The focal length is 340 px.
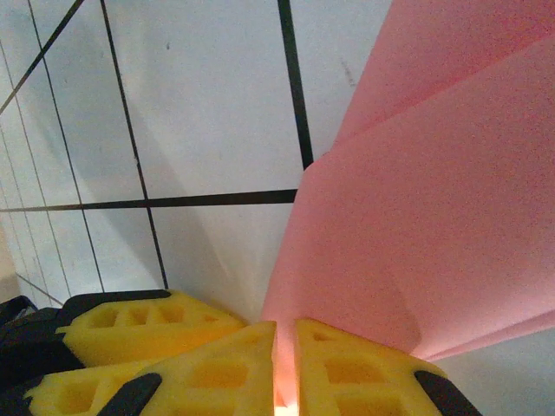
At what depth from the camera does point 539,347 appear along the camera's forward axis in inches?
2.53

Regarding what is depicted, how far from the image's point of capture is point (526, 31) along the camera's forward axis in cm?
5.4

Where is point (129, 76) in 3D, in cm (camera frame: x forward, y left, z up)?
(14.7, 6.4, 5.8)

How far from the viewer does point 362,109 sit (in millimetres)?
76

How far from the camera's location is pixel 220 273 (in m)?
0.133

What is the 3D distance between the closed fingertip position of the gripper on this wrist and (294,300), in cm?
1.1

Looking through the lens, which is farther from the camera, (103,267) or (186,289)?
(103,267)

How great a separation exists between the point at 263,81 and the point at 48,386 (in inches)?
4.14

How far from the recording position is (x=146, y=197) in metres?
0.162

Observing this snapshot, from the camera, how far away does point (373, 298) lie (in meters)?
0.079

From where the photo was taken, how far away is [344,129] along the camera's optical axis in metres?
0.080

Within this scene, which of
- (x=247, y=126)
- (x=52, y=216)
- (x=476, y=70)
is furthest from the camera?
(x=52, y=216)

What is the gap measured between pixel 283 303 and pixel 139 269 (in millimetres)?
115

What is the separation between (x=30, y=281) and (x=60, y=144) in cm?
31.7

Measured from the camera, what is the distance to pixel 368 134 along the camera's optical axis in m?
0.075

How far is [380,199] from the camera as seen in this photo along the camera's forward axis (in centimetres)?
7.5

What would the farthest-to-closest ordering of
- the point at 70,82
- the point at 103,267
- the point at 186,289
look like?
the point at 103,267 > the point at 70,82 > the point at 186,289

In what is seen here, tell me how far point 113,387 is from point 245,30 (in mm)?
107

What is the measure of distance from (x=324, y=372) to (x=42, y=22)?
0.249m

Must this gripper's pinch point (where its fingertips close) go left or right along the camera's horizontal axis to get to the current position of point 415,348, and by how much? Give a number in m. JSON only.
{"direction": "right", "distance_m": 0.028}

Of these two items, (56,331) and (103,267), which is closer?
(56,331)

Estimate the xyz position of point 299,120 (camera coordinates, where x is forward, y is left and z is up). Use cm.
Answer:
(9.0, -0.6, 2.4)

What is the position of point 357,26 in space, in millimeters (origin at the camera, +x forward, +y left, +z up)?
(74, -17, 40)

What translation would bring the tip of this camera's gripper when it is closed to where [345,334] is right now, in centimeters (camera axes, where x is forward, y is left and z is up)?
(-1.4, -1.4, 0.6)

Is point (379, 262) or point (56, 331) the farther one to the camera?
point (56, 331)

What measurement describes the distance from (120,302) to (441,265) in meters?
0.117

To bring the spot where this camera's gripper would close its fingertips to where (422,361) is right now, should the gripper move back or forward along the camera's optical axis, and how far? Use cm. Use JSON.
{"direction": "back", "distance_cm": 2.8}
